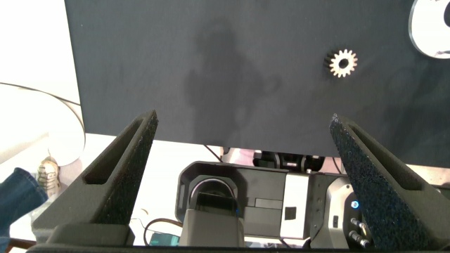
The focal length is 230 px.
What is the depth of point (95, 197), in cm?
7.1
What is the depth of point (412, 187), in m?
0.082
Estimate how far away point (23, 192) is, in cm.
110.3
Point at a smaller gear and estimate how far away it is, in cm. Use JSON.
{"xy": [341, 60], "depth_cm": 35.4}
